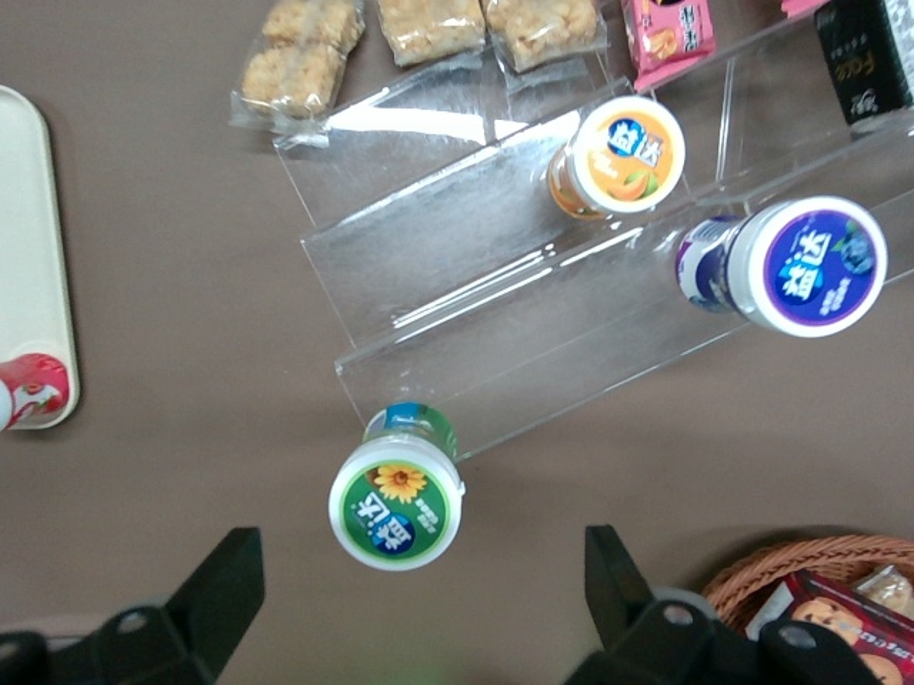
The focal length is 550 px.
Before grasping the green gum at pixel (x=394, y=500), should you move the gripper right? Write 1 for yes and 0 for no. 0
